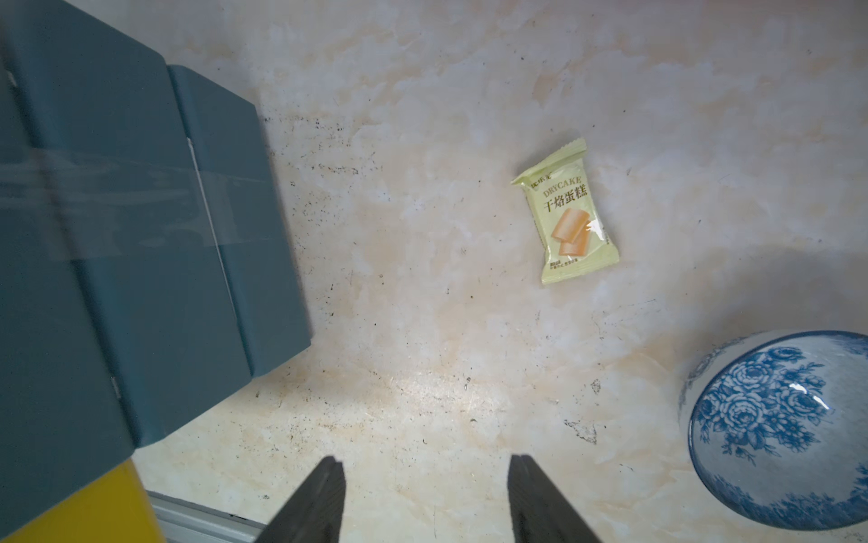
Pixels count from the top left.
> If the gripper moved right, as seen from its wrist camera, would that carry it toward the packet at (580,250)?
Yes
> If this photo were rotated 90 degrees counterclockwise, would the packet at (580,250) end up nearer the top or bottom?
Top
